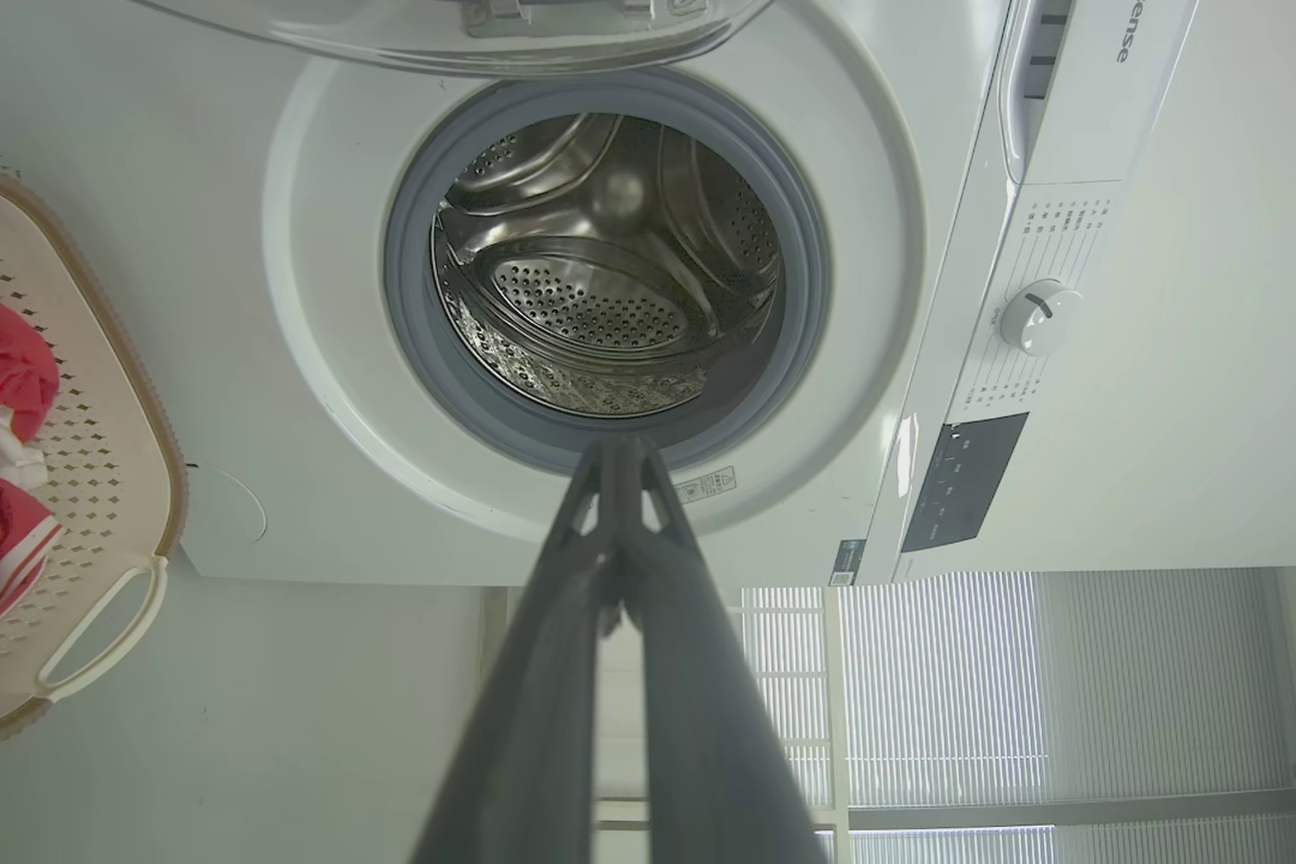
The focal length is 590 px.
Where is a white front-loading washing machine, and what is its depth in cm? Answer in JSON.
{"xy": [337, 238], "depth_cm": 43.6}
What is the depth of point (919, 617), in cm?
211.6
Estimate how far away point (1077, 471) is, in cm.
57.0
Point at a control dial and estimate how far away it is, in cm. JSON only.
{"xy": [1041, 313], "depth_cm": 44.0}
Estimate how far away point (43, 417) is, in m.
0.42
